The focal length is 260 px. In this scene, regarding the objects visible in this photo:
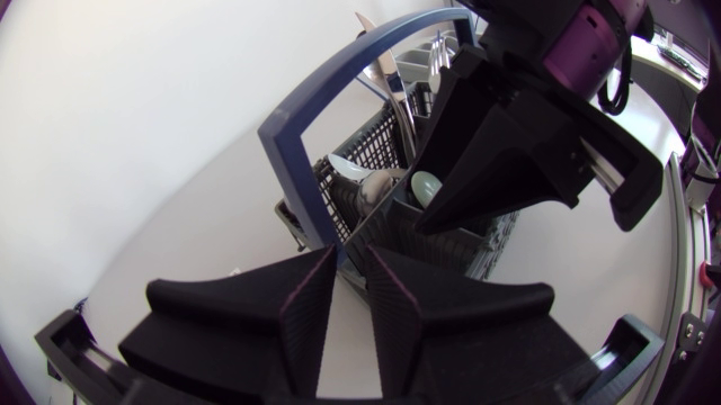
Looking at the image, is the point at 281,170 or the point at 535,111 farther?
the point at 281,170

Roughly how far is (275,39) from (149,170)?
0.476 m

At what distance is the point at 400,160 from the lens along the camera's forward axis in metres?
0.277

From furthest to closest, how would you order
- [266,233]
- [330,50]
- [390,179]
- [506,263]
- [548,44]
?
[330,50], [266,233], [506,263], [390,179], [548,44]

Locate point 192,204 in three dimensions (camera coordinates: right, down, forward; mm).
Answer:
(-343, 45, 479)

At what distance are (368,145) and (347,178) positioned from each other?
2.21 inches

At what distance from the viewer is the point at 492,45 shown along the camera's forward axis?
0.297ft

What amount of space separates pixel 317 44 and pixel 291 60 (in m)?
0.102

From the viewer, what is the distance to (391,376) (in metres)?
0.059

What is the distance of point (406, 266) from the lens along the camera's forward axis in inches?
2.85

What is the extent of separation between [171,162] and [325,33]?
575 millimetres

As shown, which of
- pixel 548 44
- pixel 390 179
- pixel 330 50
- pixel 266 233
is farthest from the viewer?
pixel 330 50

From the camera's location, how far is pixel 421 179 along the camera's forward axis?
14.6cm

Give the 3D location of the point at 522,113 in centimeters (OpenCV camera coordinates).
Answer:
(6.2, -2.5, 7.4)

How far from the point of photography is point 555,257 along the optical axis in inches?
7.59

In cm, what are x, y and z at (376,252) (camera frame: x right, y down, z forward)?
(1.0, 2.5, 9.0)

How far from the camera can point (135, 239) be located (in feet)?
1.554

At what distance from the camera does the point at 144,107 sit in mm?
432

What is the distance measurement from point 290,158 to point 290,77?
2.183 ft

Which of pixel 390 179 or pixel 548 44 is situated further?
pixel 390 179

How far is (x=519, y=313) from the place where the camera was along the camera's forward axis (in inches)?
1.40

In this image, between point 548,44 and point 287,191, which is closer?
point 548,44

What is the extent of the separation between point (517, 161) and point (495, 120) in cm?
1.8
